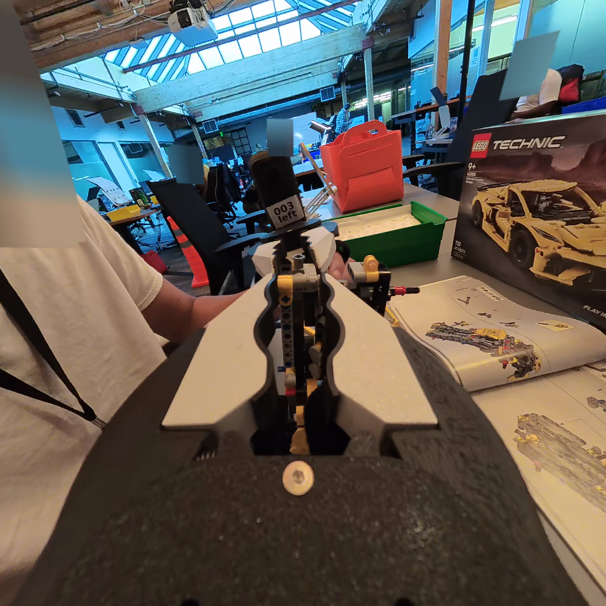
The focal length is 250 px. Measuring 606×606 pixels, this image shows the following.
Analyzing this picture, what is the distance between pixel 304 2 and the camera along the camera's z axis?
4.883 m

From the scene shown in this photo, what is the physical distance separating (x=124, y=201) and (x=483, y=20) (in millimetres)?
6958

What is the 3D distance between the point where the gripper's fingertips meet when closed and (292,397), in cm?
8.5

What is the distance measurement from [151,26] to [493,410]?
19.507 ft

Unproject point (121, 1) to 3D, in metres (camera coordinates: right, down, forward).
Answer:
(-2.489, -4.140, 3.490)

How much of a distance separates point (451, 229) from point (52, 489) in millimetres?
950

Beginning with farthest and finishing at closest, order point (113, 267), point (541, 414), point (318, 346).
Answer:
1. point (113, 267)
2. point (541, 414)
3. point (318, 346)

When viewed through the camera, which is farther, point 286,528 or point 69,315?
point 69,315

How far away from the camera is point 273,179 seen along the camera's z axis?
277 millimetres

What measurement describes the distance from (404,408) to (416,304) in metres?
0.477

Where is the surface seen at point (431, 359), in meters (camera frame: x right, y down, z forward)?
(0.041, 0.018, 0.081)

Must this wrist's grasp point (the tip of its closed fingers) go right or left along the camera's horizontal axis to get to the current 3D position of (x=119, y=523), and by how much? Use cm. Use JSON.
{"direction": "left", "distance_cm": 3.1}

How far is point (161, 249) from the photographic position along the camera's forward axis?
398.3 centimetres

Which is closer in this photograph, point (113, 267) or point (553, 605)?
point (553, 605)

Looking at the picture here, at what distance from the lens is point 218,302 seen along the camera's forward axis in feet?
1.559

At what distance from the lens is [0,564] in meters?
0.209

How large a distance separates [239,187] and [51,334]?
4.531 metres

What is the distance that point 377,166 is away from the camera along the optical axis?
1032 mm

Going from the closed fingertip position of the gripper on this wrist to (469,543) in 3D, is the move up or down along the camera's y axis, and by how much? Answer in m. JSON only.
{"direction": "down", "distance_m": 0.055}

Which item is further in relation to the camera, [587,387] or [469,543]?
[587,387]

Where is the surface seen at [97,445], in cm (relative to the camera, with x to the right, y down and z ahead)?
(-4.7, 3.3, 5.9)

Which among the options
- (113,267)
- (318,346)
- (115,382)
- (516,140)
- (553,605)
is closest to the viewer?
(553,605)

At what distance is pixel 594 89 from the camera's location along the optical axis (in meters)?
3.345

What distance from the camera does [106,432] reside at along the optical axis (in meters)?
0.061

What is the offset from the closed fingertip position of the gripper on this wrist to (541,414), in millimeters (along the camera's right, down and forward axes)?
(268, 140, 133)

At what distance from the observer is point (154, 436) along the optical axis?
60mm

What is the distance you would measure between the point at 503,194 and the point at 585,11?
5531 millimetres
